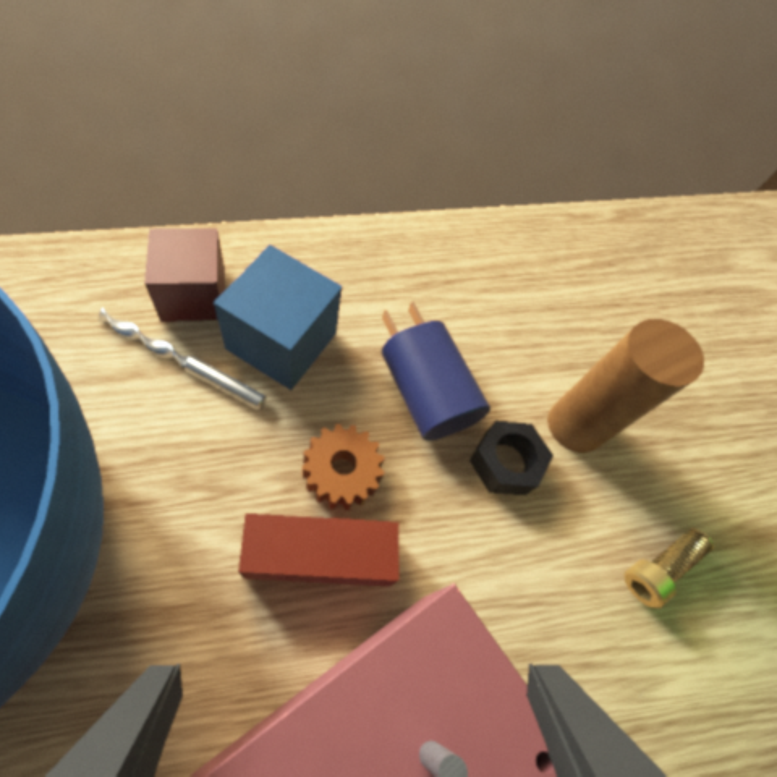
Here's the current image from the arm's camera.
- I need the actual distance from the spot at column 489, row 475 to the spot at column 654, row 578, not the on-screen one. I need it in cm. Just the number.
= 7
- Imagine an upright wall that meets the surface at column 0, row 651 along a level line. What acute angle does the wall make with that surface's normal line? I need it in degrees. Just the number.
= 87
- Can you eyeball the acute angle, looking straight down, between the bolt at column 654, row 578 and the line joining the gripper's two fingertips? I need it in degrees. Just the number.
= 33
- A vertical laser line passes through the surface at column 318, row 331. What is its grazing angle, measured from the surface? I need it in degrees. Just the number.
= 1
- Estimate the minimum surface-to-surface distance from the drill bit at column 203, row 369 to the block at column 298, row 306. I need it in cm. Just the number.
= 1
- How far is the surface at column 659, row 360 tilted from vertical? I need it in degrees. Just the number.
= 90
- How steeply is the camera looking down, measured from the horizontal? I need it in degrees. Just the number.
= 63
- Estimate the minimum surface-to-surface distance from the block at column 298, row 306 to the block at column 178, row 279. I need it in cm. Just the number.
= 1
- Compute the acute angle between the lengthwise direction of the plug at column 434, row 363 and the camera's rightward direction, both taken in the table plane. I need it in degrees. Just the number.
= 66
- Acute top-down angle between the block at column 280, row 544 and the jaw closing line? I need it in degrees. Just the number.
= 3
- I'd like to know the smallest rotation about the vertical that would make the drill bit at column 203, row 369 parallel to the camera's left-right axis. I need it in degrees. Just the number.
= 27
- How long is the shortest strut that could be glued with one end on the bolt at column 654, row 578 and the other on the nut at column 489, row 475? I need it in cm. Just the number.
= 4
